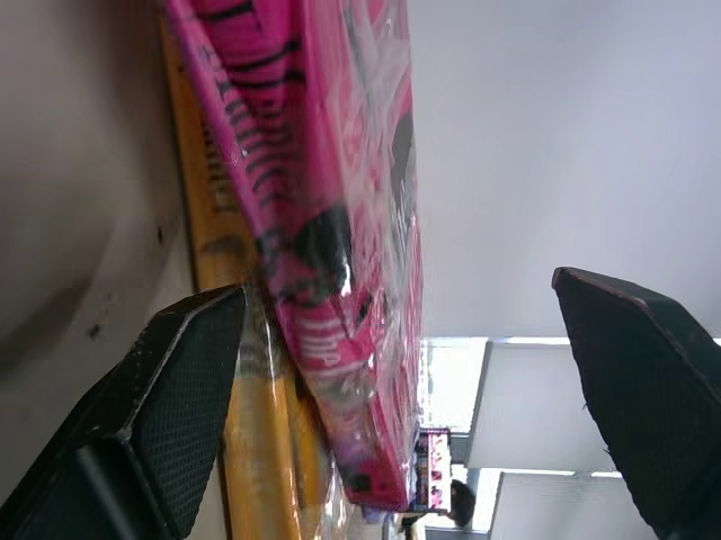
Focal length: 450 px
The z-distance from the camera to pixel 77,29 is 81 millimeters.
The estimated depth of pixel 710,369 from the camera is 61 millimeters.
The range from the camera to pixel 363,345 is 115 millimeters.
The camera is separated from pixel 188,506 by 70 millimeters.
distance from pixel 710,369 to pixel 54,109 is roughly 113 millimeters
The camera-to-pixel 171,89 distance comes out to 107 millimeters.
